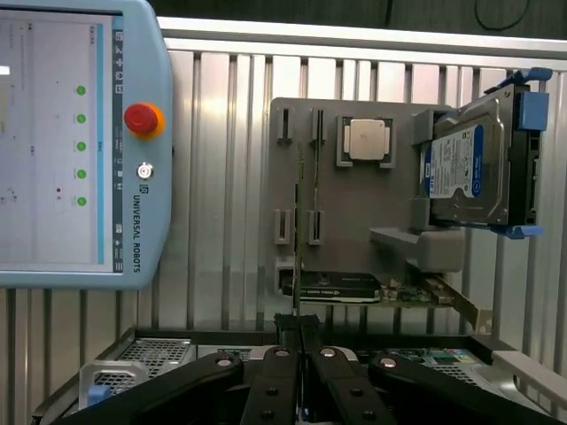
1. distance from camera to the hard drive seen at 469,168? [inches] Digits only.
11.5
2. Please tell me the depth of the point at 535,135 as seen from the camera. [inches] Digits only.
9.7
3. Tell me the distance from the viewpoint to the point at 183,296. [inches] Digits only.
15.5
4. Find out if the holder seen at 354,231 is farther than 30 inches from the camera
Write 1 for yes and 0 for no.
0
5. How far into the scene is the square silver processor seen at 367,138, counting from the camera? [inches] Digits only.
14.8
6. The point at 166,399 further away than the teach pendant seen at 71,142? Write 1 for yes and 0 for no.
0
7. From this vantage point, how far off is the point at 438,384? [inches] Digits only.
3.5
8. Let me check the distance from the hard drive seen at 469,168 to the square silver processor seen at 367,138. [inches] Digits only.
4.6
